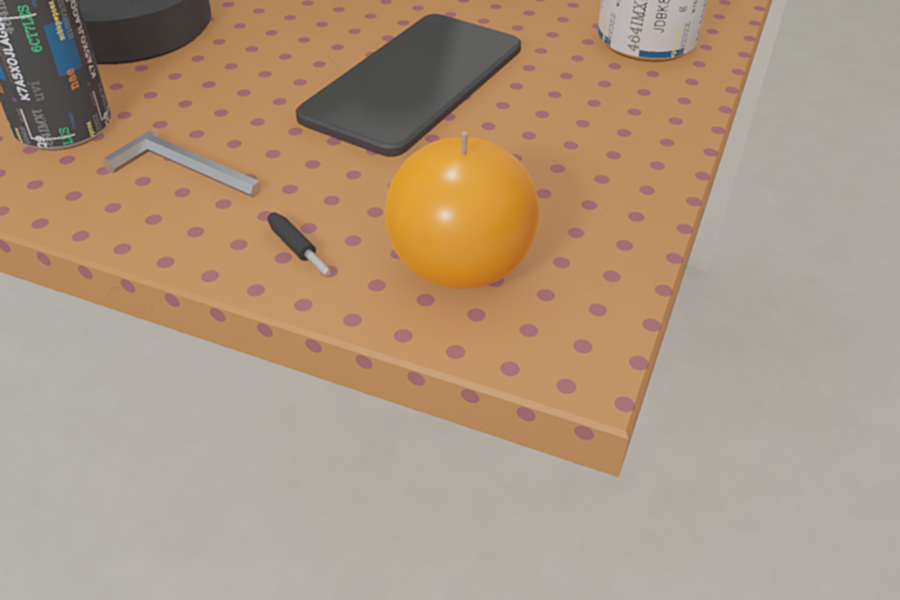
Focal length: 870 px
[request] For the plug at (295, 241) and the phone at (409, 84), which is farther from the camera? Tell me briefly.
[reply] The phone is the more distant one.
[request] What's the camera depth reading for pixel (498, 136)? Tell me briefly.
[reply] Depth: 49.9 cm.
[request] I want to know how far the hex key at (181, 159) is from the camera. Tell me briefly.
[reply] I'd estimate 46.7 cm.
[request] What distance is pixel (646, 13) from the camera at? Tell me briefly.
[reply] About 53.9 cm.
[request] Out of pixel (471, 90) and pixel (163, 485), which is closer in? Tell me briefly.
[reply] pixel (471, 90)
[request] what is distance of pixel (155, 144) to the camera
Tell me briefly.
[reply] It's 47.4 cm away.
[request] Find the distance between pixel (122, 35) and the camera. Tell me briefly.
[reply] Maybe 53.6 cm.
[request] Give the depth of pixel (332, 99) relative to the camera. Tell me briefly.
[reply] 50.9 cm.
